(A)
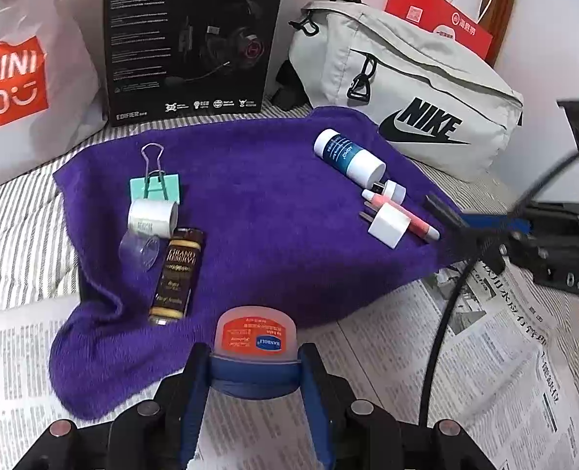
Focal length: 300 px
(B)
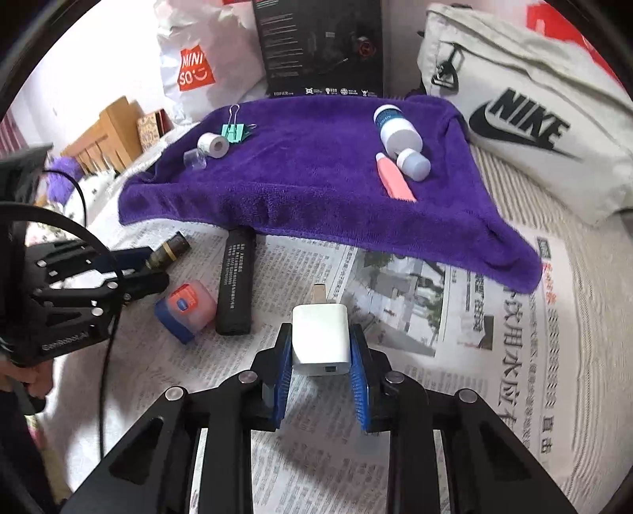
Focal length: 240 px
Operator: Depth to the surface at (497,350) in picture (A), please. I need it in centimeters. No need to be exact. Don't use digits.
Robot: twenty-one centimetres
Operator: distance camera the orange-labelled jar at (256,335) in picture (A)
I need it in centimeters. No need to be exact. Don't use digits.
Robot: eleven centimetres
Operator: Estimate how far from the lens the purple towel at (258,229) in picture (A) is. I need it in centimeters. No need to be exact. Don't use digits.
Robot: twenty-four centimetres
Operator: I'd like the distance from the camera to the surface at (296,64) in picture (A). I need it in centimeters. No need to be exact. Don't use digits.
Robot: forty centimetres
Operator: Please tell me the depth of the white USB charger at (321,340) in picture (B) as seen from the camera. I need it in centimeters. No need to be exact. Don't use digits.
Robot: ten centimetres
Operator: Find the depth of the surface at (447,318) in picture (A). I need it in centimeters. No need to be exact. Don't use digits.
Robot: twenty-two centimetres
